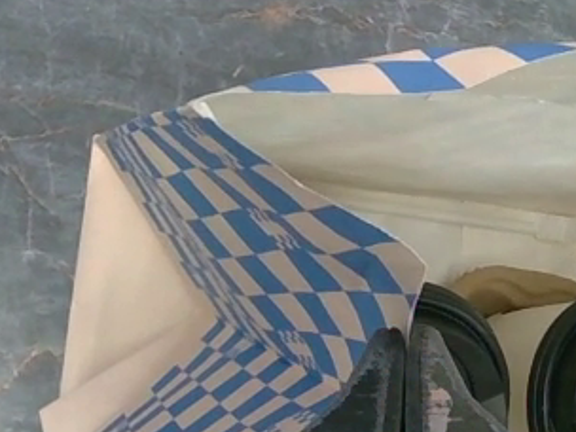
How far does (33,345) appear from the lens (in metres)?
0.36

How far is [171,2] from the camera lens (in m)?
0.41

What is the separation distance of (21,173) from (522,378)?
0.23 meters

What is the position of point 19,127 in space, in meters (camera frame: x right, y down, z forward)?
(-0.114, -0.038, 0.380)

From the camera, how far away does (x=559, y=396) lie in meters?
0.28

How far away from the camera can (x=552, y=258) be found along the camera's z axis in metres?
0.43

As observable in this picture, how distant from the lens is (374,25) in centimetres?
43.5

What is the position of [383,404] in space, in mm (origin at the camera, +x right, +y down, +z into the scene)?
(13, 25, 105)

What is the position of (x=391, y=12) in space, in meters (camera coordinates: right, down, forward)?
(0.057, -0.109, 0.439)

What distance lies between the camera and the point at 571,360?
286mm

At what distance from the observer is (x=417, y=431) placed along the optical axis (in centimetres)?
9.6

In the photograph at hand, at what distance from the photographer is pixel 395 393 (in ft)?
0.36

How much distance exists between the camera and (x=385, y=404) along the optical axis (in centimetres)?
10.6
